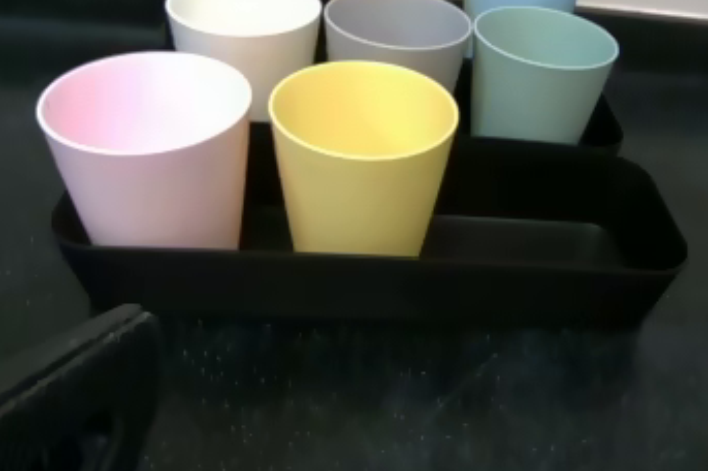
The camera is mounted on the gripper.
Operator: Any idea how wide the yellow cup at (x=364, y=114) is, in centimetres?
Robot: Approximately 6.7 cm.
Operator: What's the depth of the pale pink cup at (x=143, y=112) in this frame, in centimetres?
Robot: The camera is 28.9 cm from the pale pink cup at (x=143, y=112).
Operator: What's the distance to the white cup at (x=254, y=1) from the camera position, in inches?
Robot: The white cup at (x=254, y=1) sits about 14.8 in away.
